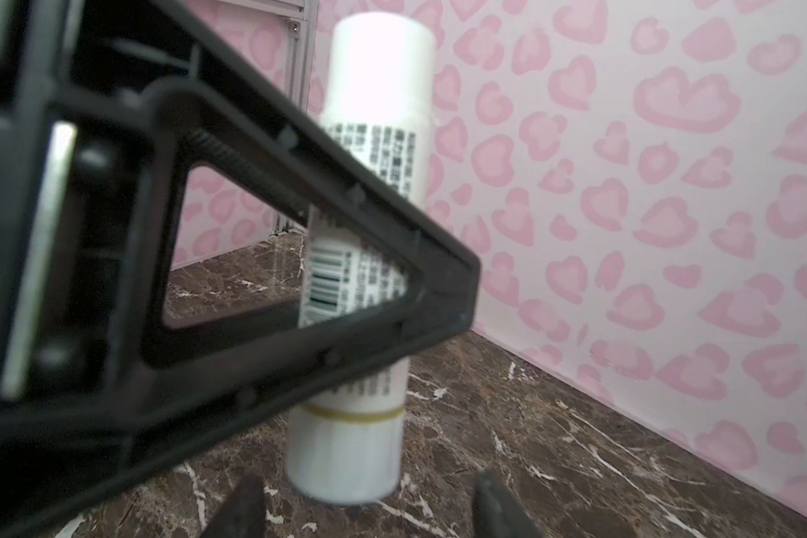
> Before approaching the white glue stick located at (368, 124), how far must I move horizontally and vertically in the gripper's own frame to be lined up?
right by 0.2 centimeters, up by 6.7 centimeters
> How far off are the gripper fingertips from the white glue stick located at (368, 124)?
7.0 centimeters
